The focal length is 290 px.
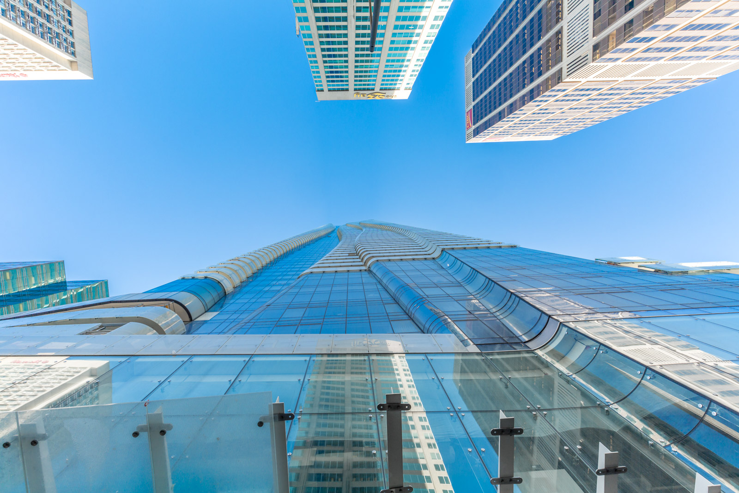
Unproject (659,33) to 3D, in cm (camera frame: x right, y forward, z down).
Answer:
(4304, 4322, -3150)

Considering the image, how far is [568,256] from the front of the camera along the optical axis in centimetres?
2425

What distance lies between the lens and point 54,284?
4838 cm

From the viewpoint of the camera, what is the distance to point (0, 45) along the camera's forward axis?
5956 cm

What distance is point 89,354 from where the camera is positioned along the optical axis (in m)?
8.83

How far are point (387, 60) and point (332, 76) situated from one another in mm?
13721

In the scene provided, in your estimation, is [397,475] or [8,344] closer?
[397,475]

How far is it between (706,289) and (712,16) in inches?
2011

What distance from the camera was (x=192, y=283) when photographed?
23.5m

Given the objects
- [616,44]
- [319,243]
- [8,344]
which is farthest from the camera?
[319,243]

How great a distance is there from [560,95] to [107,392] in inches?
3668

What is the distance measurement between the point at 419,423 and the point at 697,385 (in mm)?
6167

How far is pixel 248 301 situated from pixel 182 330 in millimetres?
6968

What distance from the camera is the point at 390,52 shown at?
6244 cm

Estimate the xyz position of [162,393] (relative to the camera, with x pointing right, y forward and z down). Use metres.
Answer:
(-4.99, 7.04, 3.55)

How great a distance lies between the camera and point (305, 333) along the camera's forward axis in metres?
12.1

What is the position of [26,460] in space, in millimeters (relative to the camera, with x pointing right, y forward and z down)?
(-5376, 4562, 3348)

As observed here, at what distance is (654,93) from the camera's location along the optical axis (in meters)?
68.6

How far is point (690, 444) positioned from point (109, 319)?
2130 cm

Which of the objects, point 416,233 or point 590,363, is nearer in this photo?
point 590,363

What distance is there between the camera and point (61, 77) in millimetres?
76062

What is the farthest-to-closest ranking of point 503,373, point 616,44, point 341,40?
point 341,40
point 616,44
point 503,373

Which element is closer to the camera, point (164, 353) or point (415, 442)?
point (415, 442)
